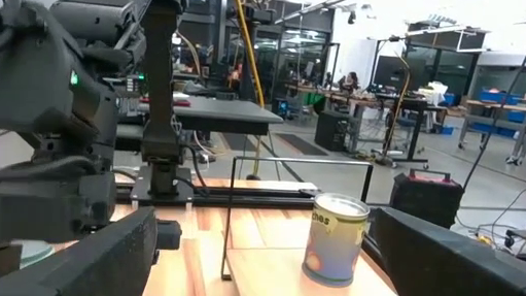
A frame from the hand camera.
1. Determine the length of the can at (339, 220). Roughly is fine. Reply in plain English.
My estimate is 11 cm.
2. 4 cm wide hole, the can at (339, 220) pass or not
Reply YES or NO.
NO.
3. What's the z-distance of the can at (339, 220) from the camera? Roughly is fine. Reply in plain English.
Roughly 39 cm from the viewpoint.
